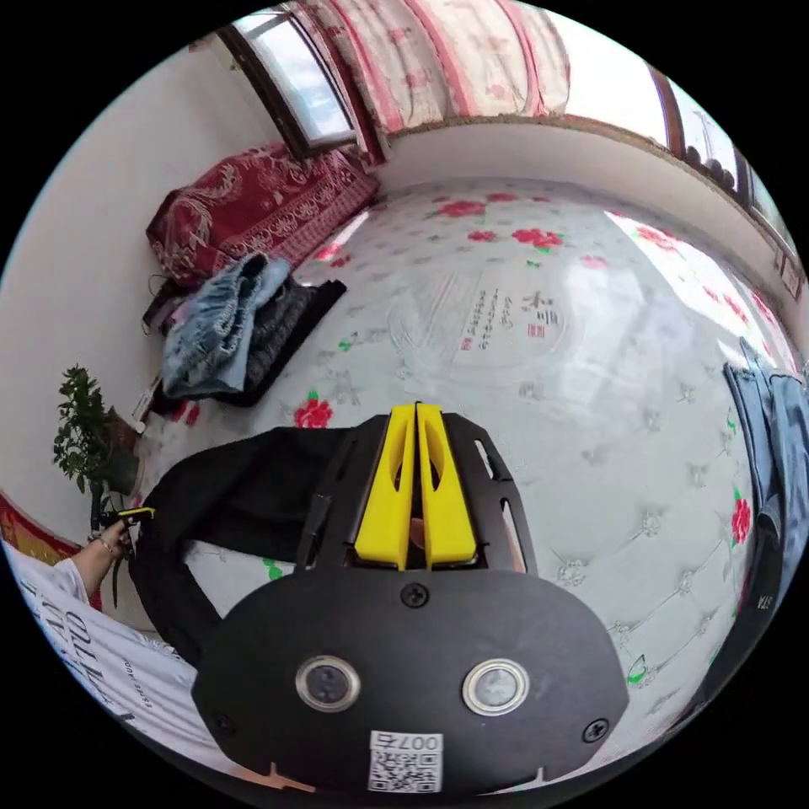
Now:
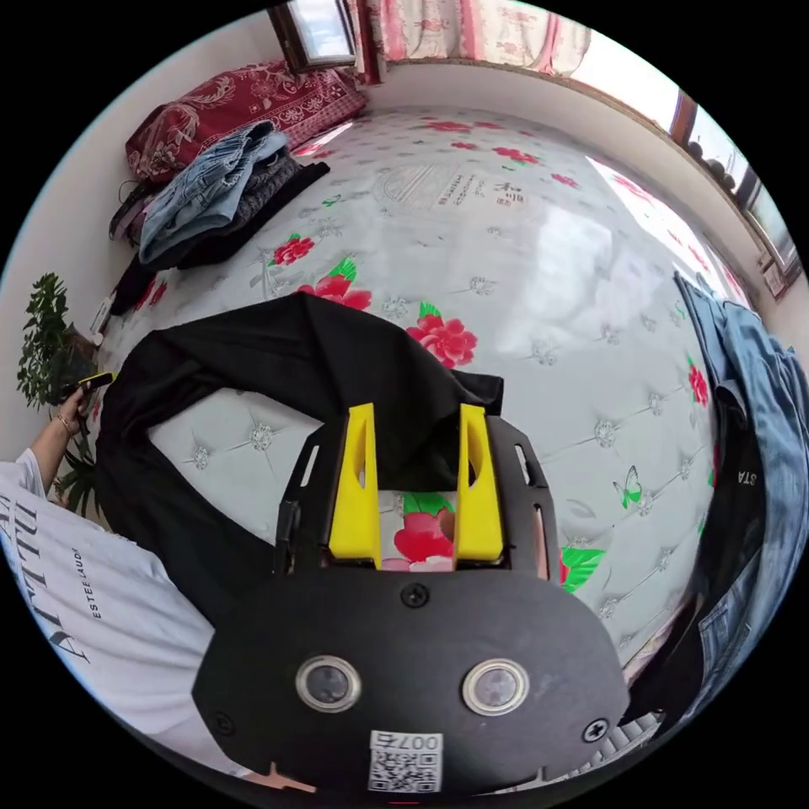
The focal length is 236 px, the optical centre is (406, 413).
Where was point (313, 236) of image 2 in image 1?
[330, 399]
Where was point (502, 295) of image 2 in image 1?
[534, 500]
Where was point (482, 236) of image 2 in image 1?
[514, 403]
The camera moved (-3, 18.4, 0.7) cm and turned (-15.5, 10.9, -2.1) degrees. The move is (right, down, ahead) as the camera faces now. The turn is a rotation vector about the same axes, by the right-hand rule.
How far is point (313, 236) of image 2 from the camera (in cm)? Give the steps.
Match in image 1: (330, 399)
Lens distortion: too large to triangulate
Depth ≈ 33.1 cm
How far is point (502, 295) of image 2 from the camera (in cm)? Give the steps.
Match in image 1: (534, 500)
Lens distortion: too large to triangulate
Depth ≈ 26.6 cm
